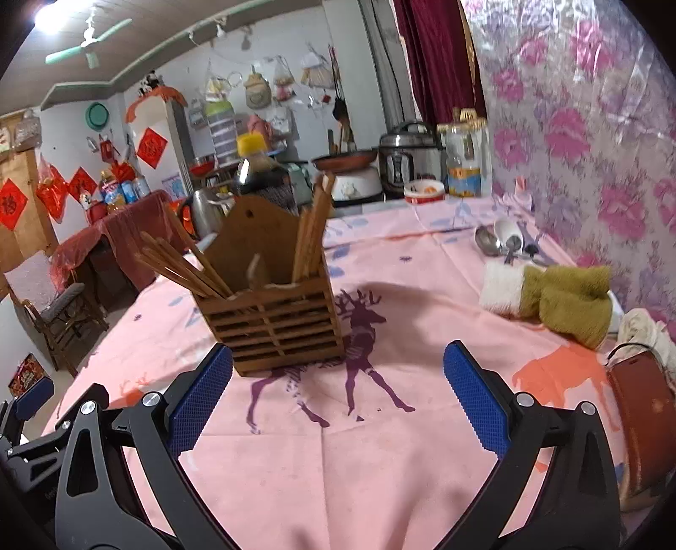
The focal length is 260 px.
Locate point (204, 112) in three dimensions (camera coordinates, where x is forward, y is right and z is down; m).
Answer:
(1.972, -1.324, -1.565)

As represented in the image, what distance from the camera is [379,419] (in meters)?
0.217

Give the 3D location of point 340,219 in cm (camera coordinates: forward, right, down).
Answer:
(67.3, 0.5, -13.3)

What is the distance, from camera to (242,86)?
189.6 centimetres

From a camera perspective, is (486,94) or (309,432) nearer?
(309,432)

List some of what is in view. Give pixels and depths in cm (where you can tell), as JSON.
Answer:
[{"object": "brown case", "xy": [647, 419]}, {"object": "wooden slatted utensil holder", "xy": [275, 322], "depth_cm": 26.7}]

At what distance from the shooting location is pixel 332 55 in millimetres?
1764

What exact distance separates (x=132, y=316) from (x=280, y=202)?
1.649 ft

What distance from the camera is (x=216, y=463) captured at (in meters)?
0.189

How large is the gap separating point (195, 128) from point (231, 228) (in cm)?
261.6

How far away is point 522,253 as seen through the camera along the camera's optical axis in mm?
398

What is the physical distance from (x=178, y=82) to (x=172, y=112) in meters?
0.461

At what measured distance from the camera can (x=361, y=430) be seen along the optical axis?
209mm

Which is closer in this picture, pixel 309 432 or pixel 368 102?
pixel 309 432

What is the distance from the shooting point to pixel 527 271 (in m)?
0.256

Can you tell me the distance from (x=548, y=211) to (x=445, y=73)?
0.620 meters

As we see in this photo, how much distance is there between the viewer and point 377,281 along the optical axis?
1.362ft

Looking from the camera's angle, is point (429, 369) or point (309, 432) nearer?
point (309, 432)
